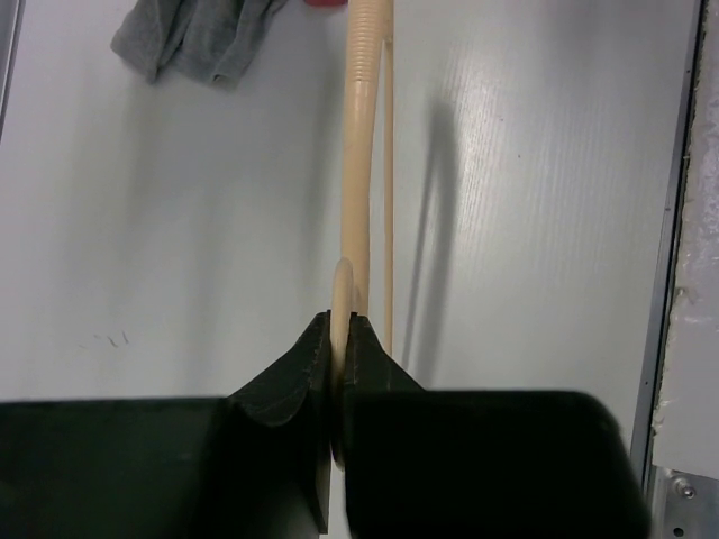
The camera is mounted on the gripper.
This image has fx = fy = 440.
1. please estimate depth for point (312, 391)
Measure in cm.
About 8.4 centimetres.
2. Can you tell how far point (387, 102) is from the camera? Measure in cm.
About 38.3 centimetres.
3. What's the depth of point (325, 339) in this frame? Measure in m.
About 0.118 metres.
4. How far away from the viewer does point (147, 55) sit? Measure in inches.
About 17.9 inches.
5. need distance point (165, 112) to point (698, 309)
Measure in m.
About 0.508 metres.
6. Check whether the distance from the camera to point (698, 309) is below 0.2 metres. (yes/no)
No.
